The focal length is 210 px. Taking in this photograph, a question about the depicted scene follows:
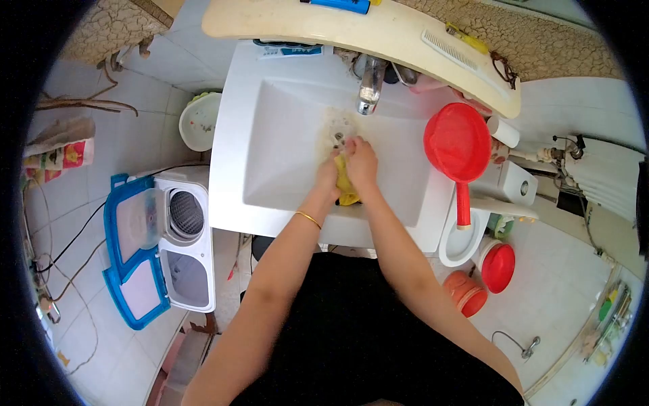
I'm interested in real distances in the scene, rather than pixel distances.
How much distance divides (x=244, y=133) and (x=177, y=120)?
1.895ft

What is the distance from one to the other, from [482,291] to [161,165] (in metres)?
2.17

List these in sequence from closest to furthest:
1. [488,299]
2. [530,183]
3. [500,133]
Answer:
[500,133] → [530,183] → [488,299]

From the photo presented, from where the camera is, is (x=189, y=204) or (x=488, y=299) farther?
(x=488, y=299)

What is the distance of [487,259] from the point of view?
1.22 metres

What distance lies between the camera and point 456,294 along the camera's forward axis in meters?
1.38

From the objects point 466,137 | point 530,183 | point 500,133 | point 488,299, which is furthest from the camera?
point 488,299

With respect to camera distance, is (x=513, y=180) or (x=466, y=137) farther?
(x=513, y=180)

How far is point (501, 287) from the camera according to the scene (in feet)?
3.83

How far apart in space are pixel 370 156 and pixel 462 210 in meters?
0.24

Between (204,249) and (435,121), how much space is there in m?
0.78

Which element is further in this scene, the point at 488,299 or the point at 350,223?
the point at 488,299

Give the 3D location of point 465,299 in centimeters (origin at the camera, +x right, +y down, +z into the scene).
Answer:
(101.3, 70.7, 127.7)

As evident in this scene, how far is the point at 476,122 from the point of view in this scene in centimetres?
34.1

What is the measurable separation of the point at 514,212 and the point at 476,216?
1.081 ft

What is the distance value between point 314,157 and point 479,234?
1108 millimetres

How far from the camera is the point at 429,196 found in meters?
0.48

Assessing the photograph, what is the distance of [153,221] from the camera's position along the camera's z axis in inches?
19.09

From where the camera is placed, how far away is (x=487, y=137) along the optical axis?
352 mm

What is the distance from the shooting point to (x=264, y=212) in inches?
17.10

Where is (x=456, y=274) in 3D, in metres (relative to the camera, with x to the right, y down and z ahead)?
(1.066, 0.578, 1.534)

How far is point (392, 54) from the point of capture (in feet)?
0.60

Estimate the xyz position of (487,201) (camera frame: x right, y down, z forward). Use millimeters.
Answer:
(860, -38, 940)
